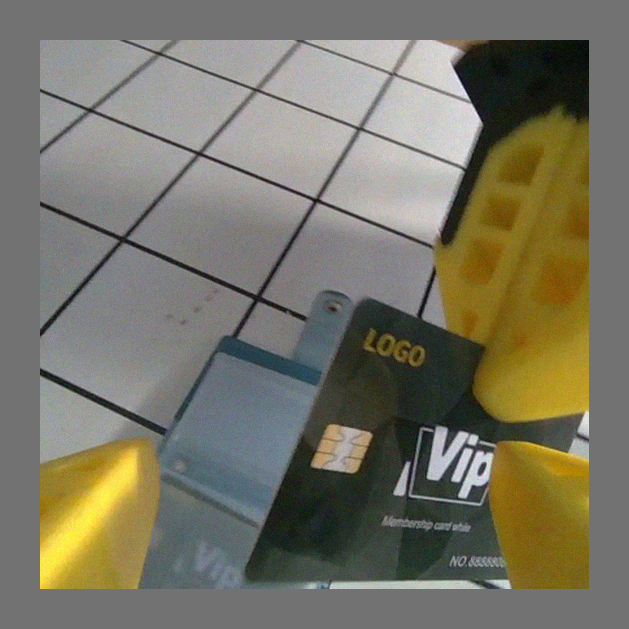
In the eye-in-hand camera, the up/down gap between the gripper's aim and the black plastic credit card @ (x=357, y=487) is 0.6 cm down.
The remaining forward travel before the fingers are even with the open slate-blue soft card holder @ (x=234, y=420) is 14.2 cm.
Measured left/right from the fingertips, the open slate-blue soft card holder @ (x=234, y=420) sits 4.5 cm to the left.
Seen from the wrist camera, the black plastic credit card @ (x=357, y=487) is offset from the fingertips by 0.7 cm to the right.
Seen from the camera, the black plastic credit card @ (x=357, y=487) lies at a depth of 9.7 cm.
